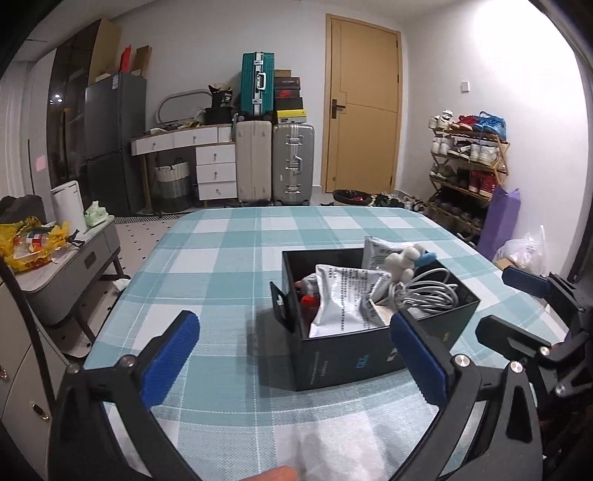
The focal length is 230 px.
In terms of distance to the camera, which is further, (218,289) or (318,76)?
(318,76)

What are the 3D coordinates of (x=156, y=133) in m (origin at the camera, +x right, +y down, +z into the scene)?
(-1.194, -0.969, 1.516)

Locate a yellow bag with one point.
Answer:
(33, 244)

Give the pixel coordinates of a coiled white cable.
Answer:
[430,292]

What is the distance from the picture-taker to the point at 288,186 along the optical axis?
74.57 inches

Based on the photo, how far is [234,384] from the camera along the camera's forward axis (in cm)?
16.8

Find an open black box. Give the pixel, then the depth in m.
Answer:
[344,363], 0.156 m

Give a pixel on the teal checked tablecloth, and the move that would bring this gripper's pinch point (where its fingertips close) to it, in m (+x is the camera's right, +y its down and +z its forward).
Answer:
[222,259], offset (-0.119, -0.014, 0.228)

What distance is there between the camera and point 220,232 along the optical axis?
17.68 inches

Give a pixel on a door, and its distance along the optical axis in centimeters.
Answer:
(363, 103), 205.1 centimeters

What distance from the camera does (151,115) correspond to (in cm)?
173.1

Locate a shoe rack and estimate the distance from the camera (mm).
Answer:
[471, 162], 1132 mm

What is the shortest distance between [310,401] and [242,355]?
7.9cm

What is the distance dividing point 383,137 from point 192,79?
2165mm

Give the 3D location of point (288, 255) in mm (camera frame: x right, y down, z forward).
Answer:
(-7, 10, 245)

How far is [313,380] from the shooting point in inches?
6.37

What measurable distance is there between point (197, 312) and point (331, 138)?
237.7 cm

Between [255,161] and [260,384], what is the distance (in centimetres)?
183.5

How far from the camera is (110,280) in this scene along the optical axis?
916mm

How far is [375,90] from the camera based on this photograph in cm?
198.5

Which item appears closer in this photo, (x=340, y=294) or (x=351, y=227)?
(x=340, y=294)

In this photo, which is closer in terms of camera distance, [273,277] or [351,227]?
[273,277]

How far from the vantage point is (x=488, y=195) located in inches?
41.20
